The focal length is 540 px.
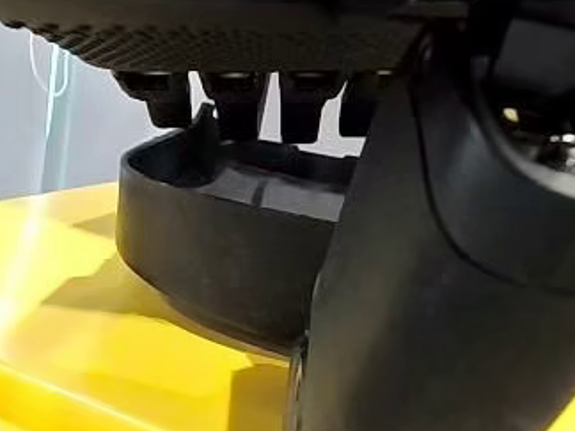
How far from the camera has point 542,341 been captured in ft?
0.212

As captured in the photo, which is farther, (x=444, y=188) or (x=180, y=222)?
(x=180, y=222)

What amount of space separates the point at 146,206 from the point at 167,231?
11mm

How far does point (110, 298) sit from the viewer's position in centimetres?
17.2

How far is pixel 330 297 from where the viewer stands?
0.081 metres

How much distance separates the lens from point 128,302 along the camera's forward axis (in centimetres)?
17.2

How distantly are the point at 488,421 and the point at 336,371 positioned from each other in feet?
0.069

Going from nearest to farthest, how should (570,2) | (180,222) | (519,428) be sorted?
(570,2), (519,428), (180,222)

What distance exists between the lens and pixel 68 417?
4.88 inches

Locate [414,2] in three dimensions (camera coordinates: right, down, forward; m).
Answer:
(0.014, -0.024, 0.060)

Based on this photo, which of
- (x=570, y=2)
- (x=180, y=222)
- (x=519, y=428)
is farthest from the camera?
(x=180, y=222)

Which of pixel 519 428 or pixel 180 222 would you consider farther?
pixel 180 222

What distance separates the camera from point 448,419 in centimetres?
7.5

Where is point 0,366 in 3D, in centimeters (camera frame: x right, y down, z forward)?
(-6.9, 3.6, 13.1)

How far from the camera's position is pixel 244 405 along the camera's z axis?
5.09 inches

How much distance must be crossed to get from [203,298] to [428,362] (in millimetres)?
90

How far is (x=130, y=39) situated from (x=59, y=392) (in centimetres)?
8.9

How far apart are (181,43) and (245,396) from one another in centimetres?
8.9

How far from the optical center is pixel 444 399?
0.073 metres

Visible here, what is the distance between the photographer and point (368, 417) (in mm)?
80

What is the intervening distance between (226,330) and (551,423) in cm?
9.2

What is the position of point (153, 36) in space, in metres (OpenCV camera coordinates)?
(-0.019, -0.025, 0.072)

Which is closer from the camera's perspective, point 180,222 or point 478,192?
point 478,192
